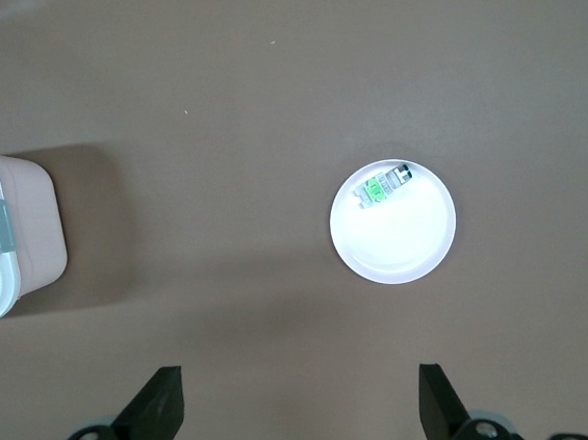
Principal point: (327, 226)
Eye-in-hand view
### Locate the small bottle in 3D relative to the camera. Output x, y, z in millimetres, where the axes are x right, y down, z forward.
72, -54, 577

